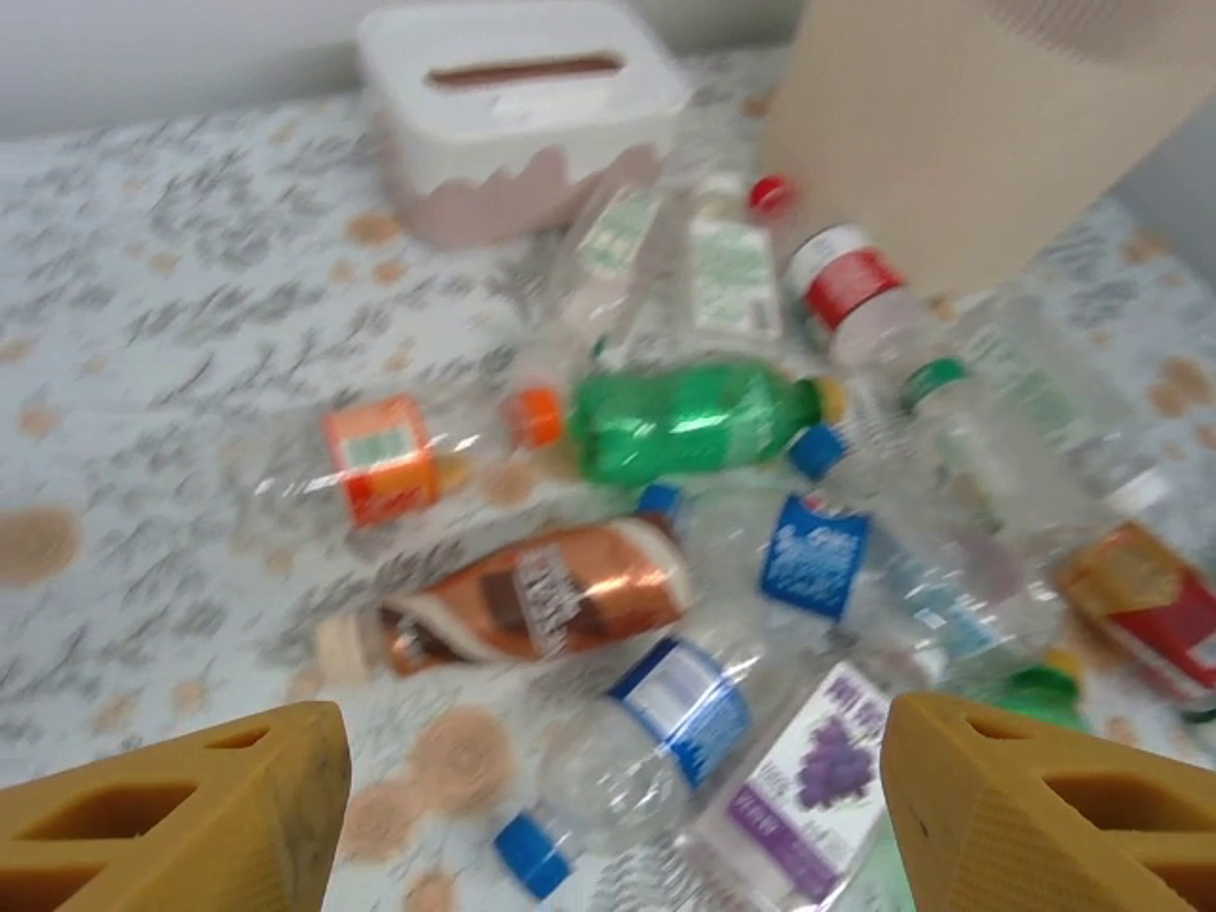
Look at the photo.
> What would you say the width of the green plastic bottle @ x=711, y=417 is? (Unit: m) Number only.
0.058
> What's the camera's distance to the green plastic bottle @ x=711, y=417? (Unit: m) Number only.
0.392
